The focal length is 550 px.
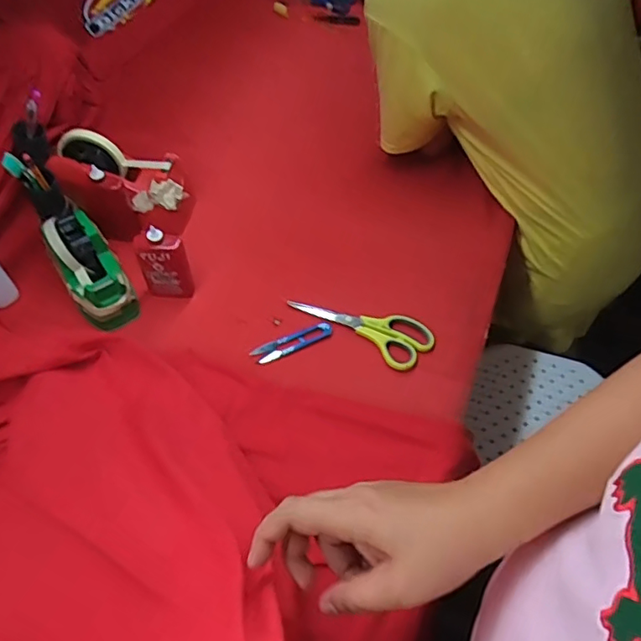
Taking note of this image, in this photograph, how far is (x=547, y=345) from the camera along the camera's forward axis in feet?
3.328

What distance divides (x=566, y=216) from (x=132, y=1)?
3.028 feet

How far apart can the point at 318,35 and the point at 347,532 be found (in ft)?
3.167

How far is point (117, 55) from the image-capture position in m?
0.956

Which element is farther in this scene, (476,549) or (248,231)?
(248,231)

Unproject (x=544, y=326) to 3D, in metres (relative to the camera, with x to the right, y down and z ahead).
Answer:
(0.396, 0.011, 0.965)

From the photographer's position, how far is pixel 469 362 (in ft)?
2.197

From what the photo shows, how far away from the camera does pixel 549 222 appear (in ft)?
2.605

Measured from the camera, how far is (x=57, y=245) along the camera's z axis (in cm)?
65.2

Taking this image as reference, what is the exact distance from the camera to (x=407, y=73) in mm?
701

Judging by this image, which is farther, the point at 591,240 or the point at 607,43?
the point at 591,240

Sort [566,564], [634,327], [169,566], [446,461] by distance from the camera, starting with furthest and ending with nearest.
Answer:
[634,327] > [446,461] > [169,566] > [566,564]

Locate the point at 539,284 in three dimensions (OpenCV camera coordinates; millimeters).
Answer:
(353, -58, 880)

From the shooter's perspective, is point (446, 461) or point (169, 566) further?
point (446, 461)

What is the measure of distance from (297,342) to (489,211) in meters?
0.364

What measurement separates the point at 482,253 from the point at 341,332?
0.779ft

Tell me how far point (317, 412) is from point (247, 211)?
13.41 inches

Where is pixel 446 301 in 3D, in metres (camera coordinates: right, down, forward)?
(0.163, -0.024, 0.706)

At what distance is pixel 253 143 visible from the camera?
88.2 cm

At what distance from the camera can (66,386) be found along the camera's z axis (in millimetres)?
585

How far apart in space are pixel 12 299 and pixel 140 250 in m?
0.199

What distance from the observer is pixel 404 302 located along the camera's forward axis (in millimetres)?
712

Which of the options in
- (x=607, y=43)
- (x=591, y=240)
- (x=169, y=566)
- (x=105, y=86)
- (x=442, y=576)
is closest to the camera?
(x=442, y=576)
